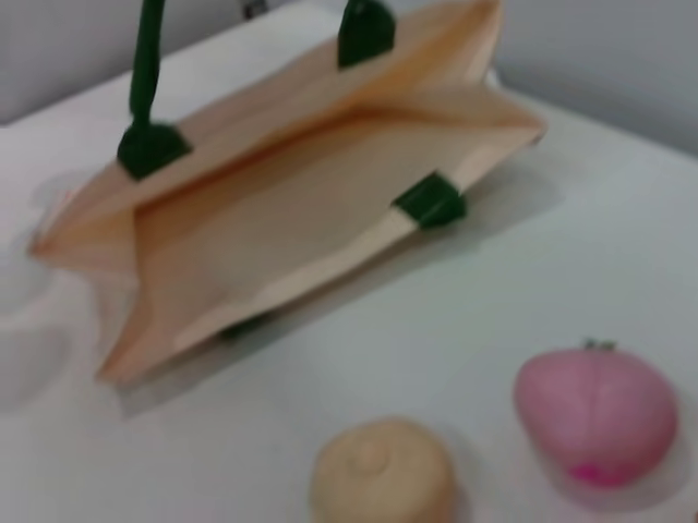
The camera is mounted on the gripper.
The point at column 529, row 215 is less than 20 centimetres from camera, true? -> Nope.
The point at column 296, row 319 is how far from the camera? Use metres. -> Its depth is about 0.421 metres.
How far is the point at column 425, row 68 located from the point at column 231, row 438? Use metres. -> About 0.292 metres apart.
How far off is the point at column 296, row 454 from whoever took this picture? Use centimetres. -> Roughly 34.2 centimetres.
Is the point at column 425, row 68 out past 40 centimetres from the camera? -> Yep.
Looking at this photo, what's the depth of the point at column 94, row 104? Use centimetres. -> Somewhere near 78.2 centimetres.
